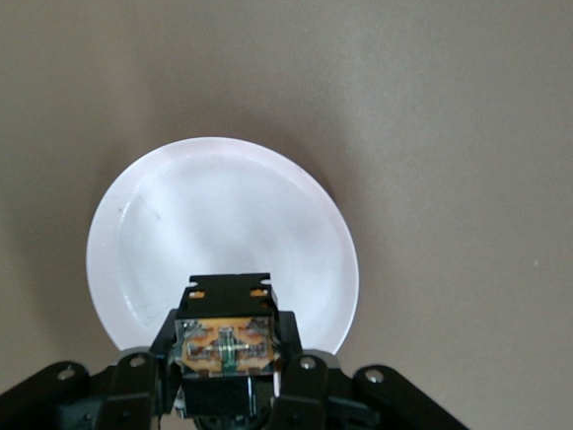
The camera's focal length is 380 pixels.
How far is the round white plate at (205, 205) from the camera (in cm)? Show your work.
Real size ≈ 18.1 cm
Edges: (88, 241), (353, 246)
Size in the image = √((353 - 88)² + (246 - 241)²) = 265 px
Depth = focal length × real size / size in the image = 380 × 18.1 / 265 = 26.0 cm
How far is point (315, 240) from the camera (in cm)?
24.6
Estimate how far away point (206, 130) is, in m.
0.255
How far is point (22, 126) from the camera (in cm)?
27.6
